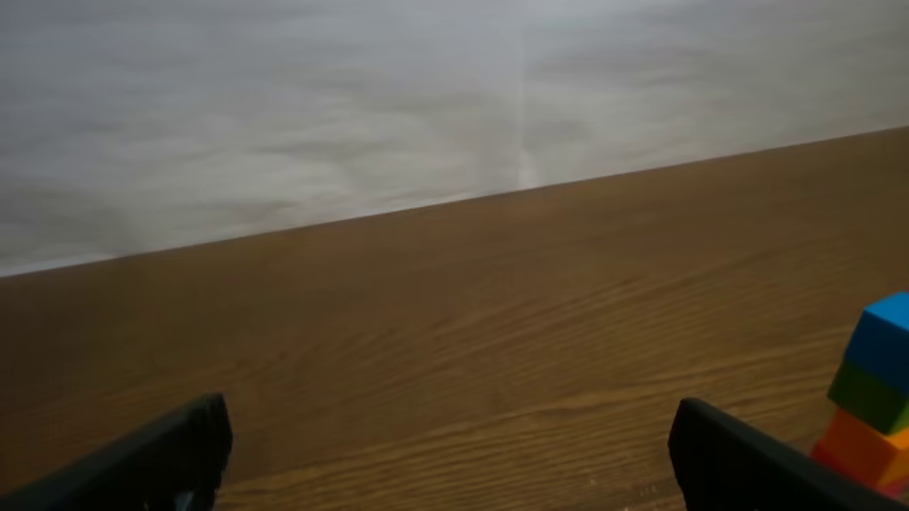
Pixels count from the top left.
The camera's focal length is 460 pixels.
Q1. Robot self-check: advance 70 millimetres in gripper direction; still short of the orange cube seen at 869,453? Answer yes or no.
A1. Yes.

Q2. Based on the hand-eye camera, up or down to aim at the orange cube seen at 869,453? Reply in plain English.
A2. That's a move down.

Q3. Test item: indicate whether the orange cube seen at 869,453 is located left or right of the gripper. Reply in plain English.
A3. Right for the orange cube seen at 869,453.

